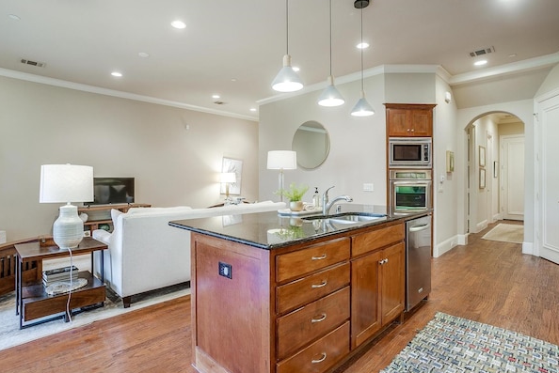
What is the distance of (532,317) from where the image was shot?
2.72 meters

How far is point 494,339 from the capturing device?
2.33m

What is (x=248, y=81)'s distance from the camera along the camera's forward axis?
535cm

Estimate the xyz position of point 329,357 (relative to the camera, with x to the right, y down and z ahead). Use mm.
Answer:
(300, 1026, 1801)

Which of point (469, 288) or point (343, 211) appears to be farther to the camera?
point (469, 288)

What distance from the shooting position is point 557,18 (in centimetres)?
326

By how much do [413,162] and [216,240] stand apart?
3.94 m

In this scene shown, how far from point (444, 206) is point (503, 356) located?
334 centimetres

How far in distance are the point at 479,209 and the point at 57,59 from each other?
346 inches

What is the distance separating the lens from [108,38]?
3.64 meters

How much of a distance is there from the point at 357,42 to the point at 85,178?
3.45m

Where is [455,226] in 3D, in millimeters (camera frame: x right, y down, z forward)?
(3246, 749, 5586)

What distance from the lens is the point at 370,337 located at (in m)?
2.18

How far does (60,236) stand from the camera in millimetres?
2605

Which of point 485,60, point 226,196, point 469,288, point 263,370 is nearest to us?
point 263,370

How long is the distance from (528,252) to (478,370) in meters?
4.11

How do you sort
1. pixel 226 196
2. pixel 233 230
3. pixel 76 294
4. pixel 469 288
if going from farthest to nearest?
pixel 226 196
pixel 469 288
pixel 76 294
pixel 233 230

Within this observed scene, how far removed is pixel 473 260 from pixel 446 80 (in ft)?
9.74

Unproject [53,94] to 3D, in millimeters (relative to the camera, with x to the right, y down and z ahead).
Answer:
(-3966, -1615, 5206)

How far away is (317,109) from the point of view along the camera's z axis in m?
5.53

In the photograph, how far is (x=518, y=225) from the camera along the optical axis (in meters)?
7.82

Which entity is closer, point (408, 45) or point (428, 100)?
point (408, 45)

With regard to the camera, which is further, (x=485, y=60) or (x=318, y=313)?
(x=485, y=60)
